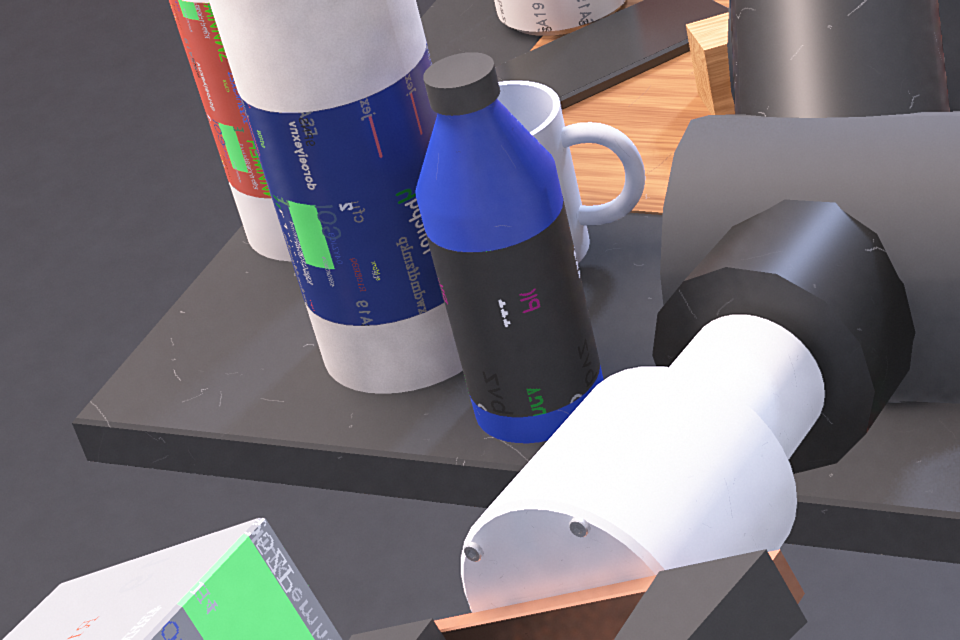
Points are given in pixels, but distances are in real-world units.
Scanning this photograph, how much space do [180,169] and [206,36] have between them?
225.9 centimetres

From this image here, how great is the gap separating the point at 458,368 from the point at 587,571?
1.626 feet

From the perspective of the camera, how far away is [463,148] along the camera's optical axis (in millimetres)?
833

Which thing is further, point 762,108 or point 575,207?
point 575,207

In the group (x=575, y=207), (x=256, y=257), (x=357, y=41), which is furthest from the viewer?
(x=256, y=257)

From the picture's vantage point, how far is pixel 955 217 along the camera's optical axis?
1.816ft

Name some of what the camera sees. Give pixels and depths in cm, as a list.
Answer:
- bottle (504,257): 84.8 cm

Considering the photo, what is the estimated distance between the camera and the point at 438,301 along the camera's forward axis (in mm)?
937

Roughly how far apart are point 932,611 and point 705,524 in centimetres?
167.5

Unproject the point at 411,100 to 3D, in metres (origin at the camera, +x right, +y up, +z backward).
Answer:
(-0.030, 0.097, -0.889)

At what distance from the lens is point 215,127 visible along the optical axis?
3.454 ft

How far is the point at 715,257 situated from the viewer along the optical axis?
1.832 ft

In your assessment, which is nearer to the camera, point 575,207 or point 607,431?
point 607,431

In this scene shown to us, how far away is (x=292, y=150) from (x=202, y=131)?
2.484 m

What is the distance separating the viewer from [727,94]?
1095 millimetres

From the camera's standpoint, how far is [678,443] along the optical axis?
0.481 metres

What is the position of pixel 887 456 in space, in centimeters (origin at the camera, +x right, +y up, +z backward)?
(17.1, -5.7, -84.4)

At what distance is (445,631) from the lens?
0.493m
